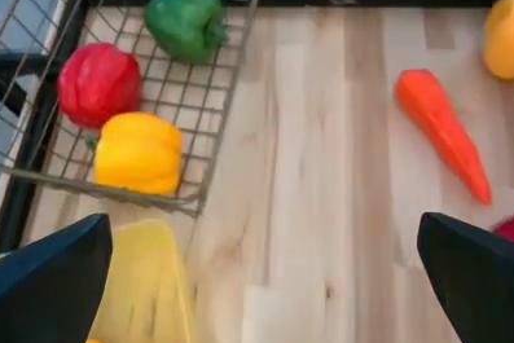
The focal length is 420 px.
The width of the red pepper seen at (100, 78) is 8 centimeters.
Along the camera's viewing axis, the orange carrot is 40 centimeters out.
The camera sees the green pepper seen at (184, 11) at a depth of 42 centimeters.
